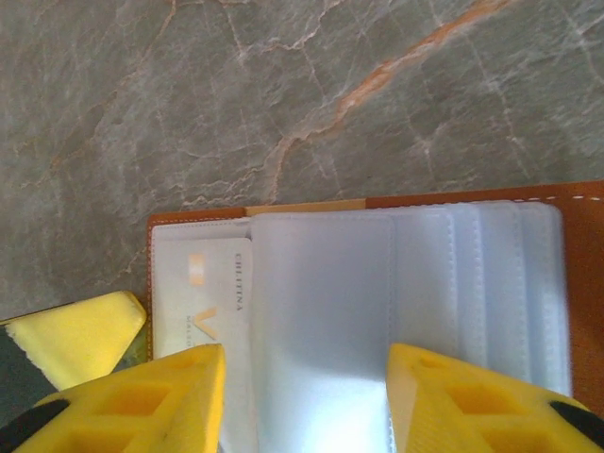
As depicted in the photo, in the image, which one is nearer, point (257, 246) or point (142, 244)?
point (257, 246)

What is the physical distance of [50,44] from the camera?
0.224 metres

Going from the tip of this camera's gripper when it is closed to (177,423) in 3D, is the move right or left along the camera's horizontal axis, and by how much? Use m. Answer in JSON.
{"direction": "left", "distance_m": 0.022}

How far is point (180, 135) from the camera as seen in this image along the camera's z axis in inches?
6.06

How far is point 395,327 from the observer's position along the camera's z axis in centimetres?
9.1

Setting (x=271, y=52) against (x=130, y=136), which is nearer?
(x=271, y=52)

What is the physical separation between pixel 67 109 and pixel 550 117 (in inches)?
9.22

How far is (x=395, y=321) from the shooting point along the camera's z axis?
9.1cm

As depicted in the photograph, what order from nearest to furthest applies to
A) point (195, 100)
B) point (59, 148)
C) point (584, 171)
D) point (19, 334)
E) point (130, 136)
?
1. point (584, 171)
2. point (19, 334)
3. point (195, 100)
4. point (130, 136)
5. point (59, 148)

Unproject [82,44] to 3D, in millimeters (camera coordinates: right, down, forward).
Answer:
(-124, -99, 203)

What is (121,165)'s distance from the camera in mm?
178

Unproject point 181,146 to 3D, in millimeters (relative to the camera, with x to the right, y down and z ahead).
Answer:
(-52, -32, 153)

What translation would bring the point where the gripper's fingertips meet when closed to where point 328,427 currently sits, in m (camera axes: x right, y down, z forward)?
(0.006, 0.019, 0.005)

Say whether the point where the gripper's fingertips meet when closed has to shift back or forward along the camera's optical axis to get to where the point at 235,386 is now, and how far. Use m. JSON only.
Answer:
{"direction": "forward", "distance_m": 0.025}

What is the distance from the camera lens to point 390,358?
0.090m

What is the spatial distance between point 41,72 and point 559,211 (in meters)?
0.284

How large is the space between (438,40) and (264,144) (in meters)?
0.063

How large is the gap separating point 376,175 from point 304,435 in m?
0.075

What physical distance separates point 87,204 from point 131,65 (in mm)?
75

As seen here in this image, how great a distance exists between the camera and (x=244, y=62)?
0.135 m

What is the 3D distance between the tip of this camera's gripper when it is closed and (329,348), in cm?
0.8

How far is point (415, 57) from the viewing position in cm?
10.1

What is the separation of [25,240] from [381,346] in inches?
9.74

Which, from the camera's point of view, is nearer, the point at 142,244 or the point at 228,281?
the point at 228,281

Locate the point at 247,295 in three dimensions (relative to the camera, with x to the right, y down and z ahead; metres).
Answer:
(-0.019, 0.023, 0.118)

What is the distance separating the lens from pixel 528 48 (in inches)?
3.39

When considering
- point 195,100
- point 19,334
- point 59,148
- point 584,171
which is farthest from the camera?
point 59,148
